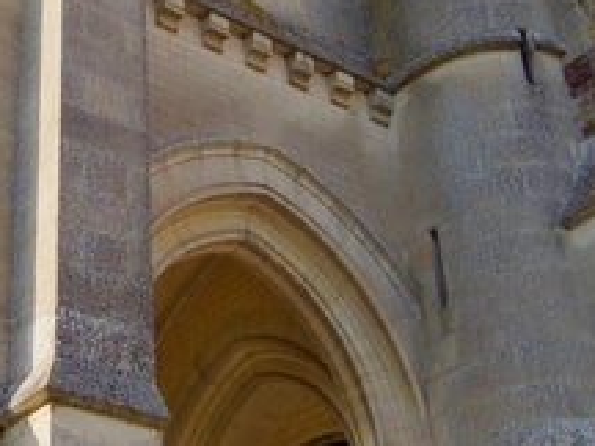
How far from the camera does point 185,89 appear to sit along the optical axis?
10.2 meters

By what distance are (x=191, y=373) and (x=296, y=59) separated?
347cm

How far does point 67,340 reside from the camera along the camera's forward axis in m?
7.80

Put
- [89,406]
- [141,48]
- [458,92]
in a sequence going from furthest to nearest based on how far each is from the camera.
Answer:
[458,92] > [141,48] > [89,406]

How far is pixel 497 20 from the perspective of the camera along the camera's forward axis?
1162 centimetres

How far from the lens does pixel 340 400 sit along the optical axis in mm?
11243

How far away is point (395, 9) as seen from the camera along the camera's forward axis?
39.9 feet

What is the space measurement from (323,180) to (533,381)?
78.9 inches

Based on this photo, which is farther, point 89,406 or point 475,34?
point 475,34

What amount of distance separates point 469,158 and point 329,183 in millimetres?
1051

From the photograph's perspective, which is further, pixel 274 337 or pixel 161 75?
pixel 274 337

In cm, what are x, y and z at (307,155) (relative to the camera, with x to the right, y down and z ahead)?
(6, -48, 1076)

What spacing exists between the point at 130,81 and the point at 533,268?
123 inches

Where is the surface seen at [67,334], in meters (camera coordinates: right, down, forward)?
(-1.20, 0.59, 7.82)

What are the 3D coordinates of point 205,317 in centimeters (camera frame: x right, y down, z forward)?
(-80, 83, 1311)

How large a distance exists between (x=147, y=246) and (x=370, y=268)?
2575 mm

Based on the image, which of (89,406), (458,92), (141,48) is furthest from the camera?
(458,92)

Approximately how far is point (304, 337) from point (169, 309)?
144 cm

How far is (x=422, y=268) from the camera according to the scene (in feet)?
35.9

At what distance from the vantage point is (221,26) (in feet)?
34.8

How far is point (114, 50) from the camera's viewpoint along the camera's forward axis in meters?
9.20

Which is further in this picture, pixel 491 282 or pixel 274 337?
pixel 274 337

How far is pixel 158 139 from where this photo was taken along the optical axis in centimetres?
972
